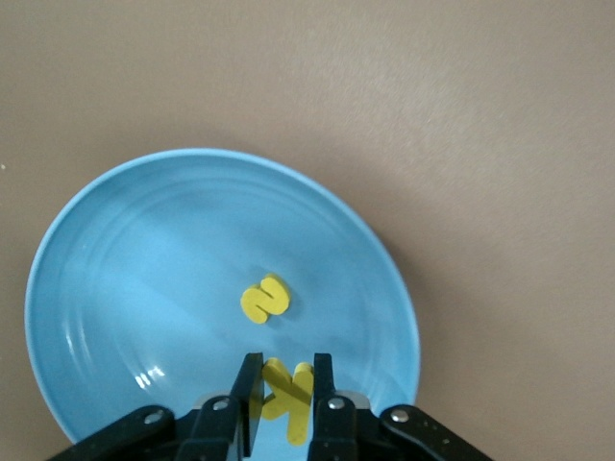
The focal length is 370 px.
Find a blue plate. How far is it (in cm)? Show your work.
Position in the image: (146, 263)
Endpoints: (26, 304), (396, 270)
Span in pixels = √((396 - 26)² + (304 - 270)²) = 372 px
Physical span ≈ 18.4 cm
Depth = focal length · physical span / span in pixels = 370 · 18.4 / 372 = 18.3 cm
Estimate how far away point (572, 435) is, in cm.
19.6
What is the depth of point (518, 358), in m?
0.191
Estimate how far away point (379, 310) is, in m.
0.181
